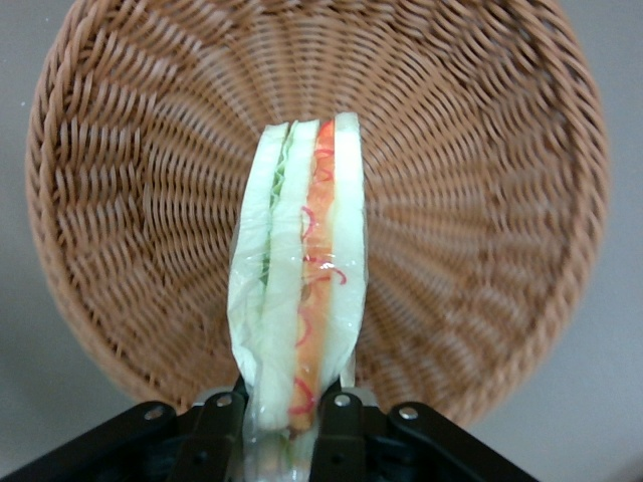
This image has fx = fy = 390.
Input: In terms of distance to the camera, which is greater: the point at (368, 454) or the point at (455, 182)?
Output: Looks like the point at (455, 182).
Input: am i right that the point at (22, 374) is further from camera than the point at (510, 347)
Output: yes
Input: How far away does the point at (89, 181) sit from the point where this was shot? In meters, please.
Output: That's 0.217 m.
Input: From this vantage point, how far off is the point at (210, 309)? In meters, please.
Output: It's roughly 0.252 m from the lens.
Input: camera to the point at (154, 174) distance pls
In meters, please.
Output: Approximately 0.236 m.
